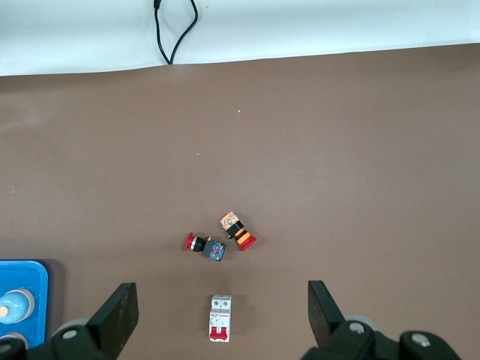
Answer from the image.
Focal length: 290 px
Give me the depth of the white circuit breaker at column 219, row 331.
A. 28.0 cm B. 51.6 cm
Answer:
B. 51.6 cm
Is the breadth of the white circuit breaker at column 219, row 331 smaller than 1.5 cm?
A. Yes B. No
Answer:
B. No
